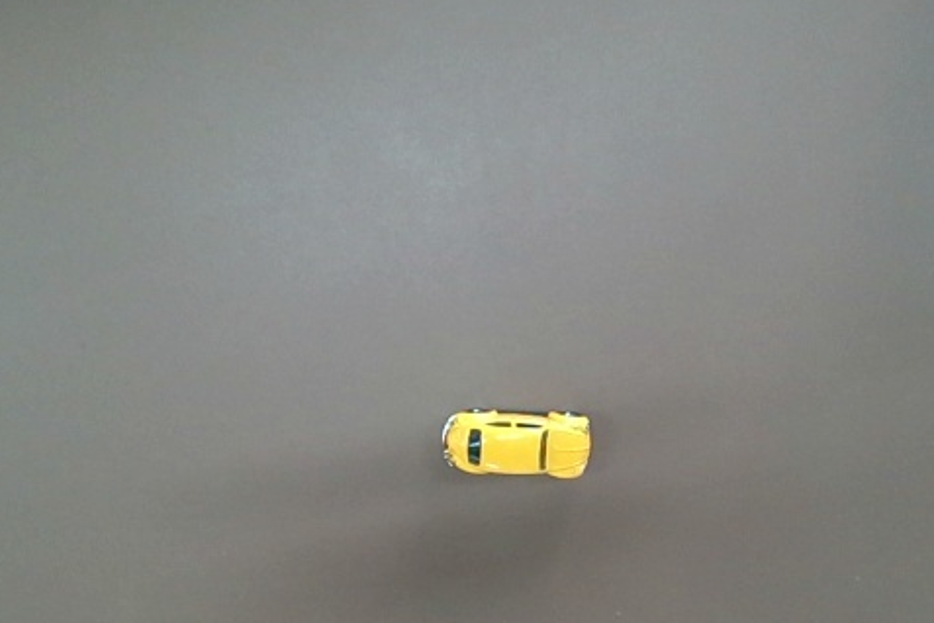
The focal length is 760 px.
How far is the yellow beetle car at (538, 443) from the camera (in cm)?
55.8
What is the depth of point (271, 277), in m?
0.561
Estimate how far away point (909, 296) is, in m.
0.573
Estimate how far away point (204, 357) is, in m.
0.569
